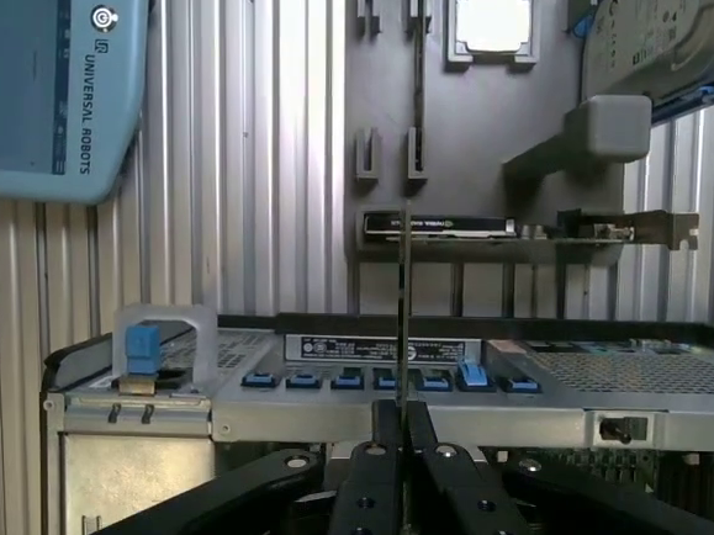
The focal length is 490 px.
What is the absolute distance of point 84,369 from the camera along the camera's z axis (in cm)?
22.2

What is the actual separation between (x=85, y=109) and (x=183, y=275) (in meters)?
0.130

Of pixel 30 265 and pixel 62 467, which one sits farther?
pixel 30 265

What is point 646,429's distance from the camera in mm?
201

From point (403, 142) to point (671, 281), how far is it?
233 millimetres

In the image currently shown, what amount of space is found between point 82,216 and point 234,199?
0.385ft

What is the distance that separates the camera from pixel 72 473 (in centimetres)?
20.5

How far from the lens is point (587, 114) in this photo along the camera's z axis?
0.224 m

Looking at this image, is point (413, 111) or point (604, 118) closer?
point (604, 118)

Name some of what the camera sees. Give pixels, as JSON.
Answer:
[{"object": "ram", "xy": [405, 301]}]

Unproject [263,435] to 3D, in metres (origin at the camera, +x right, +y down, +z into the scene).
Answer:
(-0.039, 0.071, 0.201)

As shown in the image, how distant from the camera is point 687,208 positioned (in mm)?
369

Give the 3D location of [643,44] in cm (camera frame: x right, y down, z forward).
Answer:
(16.3, -12.7, 27.7)

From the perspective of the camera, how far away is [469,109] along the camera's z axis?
0.356 meters

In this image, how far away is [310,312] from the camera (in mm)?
369

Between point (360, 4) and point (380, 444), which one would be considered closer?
point (380, 444)

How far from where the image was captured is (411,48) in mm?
356

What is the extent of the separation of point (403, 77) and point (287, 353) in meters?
0.219
